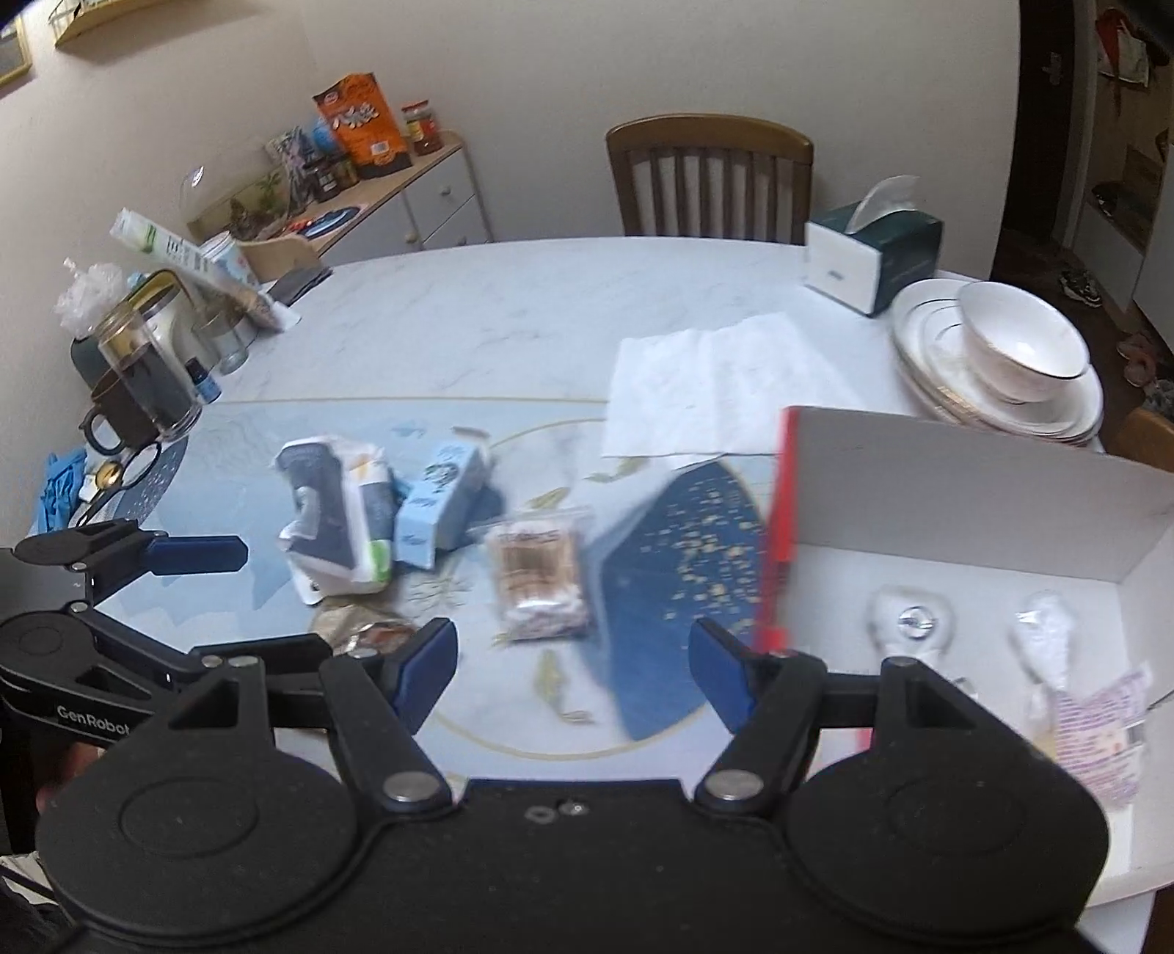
- Which has the lower depth value, the tissue box or the wooden chair?
- the tissue box
- Measured side to side, is the light-blue carton larger than 27 millimetres? Write 1 for yes and 0 for no.
- 1
- Which is farther out, the paper towel or the dark mug?
- the dark mug
